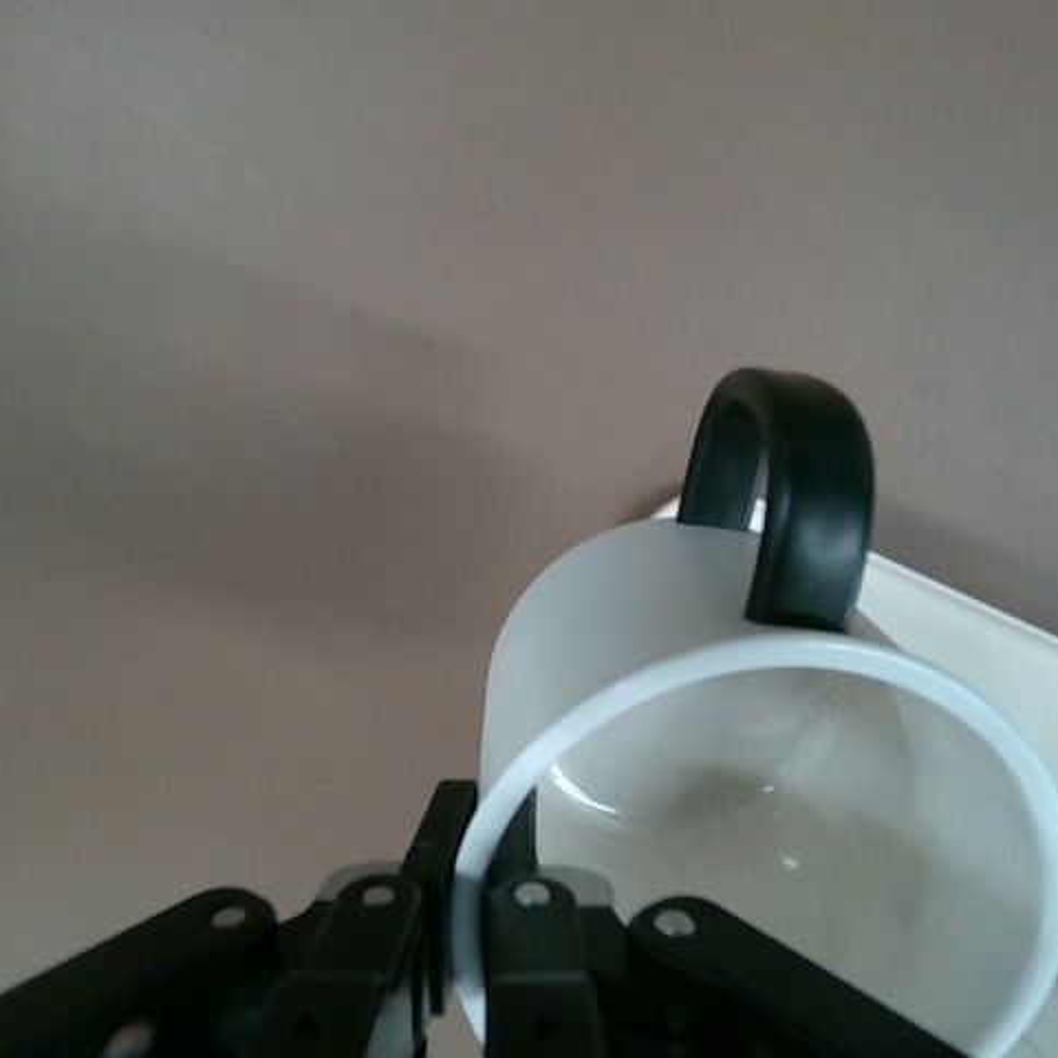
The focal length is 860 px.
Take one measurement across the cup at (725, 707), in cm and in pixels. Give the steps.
Actual size ~ 8.2 cm
Edge pixels: (489, 699), (1002, 717)
Apparent size = sqrt((1002 - 489)**2 + (717 - 699)**2) = 513 px
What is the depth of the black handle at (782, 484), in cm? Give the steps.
Actual size ~ 3.7 cm
Edge pixels: (755, 620), (804, 375)
Apparent size = sqrt((804 - 755)**2 + (620 - 375)**2) = 250 px
Distance = focal length * actual size / apparent size = 860 * 3.7 / 250 = 12.7 cm
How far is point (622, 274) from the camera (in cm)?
32.6
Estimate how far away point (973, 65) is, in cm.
31.0
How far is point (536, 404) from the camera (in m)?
0.337
